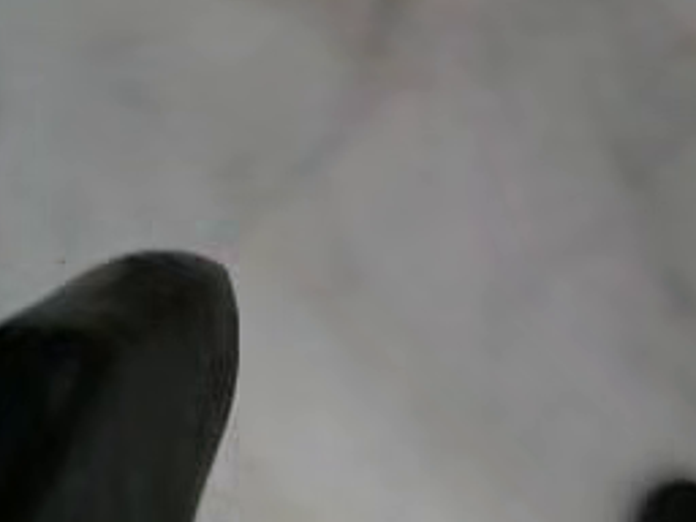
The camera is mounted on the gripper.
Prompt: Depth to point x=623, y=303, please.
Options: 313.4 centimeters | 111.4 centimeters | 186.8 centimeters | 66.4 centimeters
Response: 66.4 centimeters

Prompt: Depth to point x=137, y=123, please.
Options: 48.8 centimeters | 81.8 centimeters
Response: 81.8 centimeters

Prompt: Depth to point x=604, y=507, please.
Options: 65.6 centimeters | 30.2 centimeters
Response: 65.6 centimeters

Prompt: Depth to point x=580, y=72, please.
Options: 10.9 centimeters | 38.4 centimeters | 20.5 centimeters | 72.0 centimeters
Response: 72.0 centimeters

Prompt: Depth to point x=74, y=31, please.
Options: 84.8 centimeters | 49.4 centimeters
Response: 84.8 centimeters

